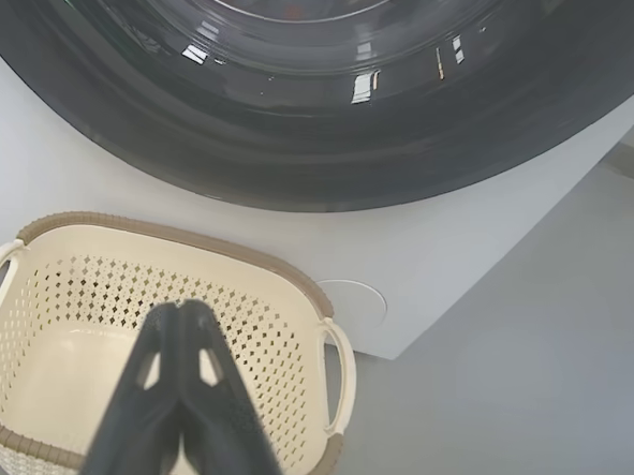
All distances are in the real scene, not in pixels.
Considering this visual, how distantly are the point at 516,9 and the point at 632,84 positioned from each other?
0.269 ft

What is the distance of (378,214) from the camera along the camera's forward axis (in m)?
0.46

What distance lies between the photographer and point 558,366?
0.76 metres

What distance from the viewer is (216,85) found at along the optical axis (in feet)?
1.11

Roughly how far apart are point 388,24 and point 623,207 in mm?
1039

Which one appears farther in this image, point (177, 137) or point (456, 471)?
point (456, 471)

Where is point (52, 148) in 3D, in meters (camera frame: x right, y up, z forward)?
(-0.212, 0.072, 0.389)

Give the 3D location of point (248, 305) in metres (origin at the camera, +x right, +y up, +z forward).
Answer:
(-0.066, -0.065, 0.502)

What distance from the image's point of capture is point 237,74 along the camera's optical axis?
34.3 cm

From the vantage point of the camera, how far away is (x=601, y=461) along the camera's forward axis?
26.14 inches

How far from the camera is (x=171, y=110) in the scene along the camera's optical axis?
335 mm

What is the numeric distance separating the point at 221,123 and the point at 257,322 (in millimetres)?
229

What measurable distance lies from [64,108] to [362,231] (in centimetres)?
26.7

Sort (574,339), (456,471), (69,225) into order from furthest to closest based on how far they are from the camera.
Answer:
1. (574,339)
2. (456,471)
3. (69,225)

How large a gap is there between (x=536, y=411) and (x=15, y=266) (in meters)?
0.60

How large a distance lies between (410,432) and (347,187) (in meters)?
0.32

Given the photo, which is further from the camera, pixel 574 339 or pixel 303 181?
pixel 574 339

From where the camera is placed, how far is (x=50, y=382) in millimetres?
445

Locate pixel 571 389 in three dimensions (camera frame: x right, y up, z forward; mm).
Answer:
(307, -188, 733)

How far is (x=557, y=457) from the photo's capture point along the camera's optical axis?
0.64 meters

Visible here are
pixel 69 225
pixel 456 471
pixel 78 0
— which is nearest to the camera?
pixel 78 0

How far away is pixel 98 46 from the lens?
1.002 ft

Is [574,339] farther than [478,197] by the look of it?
Yes
